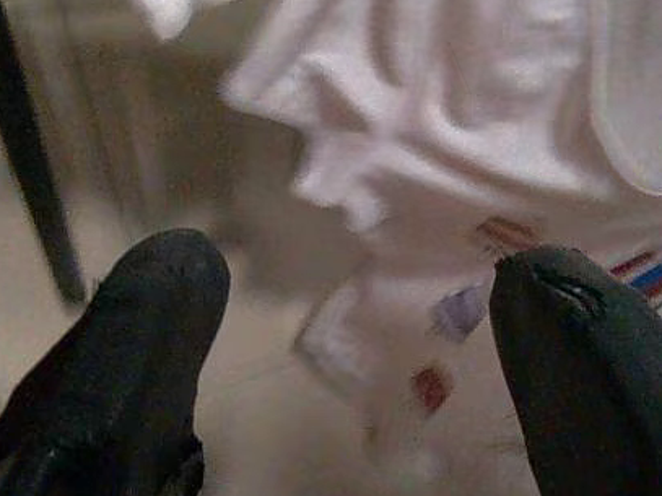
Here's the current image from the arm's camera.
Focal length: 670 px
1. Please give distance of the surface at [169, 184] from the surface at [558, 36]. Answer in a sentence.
The distance from the surface at [169, 184] to the surface at [558, 36] is 729 millimeters.
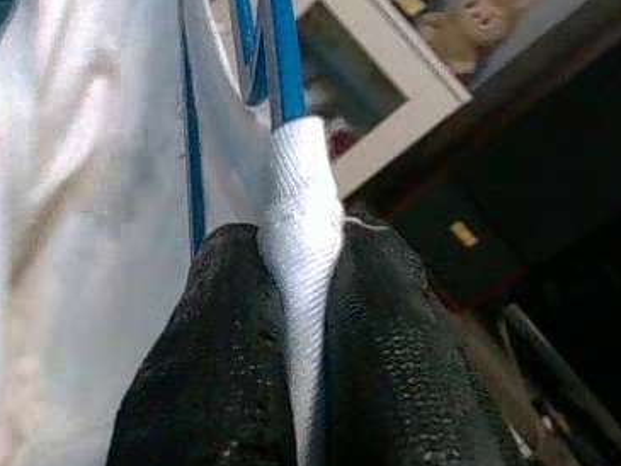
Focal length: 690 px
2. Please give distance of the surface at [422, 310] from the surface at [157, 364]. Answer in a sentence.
The distance from the surface at [422, 310] to the surface at [157, 364] is 27 millimeters.
